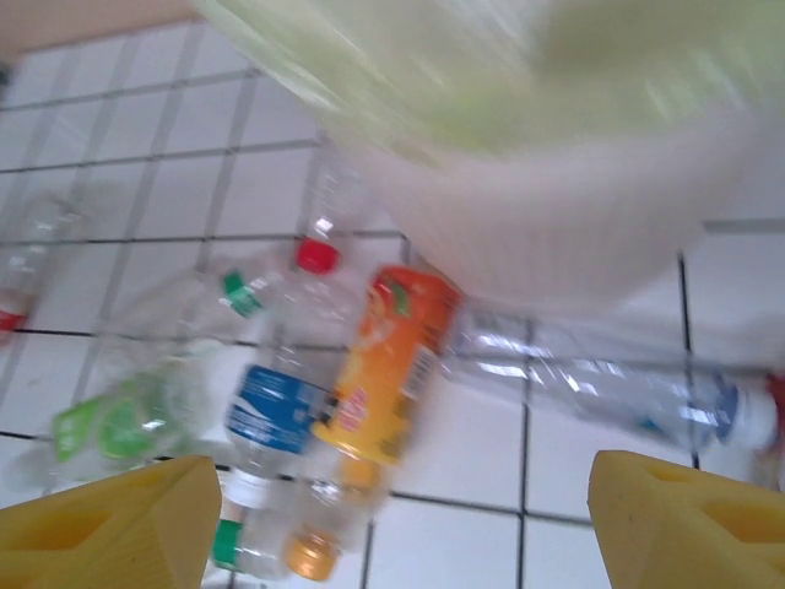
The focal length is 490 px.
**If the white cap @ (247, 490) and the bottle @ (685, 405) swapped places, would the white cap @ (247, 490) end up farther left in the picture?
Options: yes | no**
no

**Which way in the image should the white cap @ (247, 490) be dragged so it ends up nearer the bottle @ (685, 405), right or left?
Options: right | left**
right

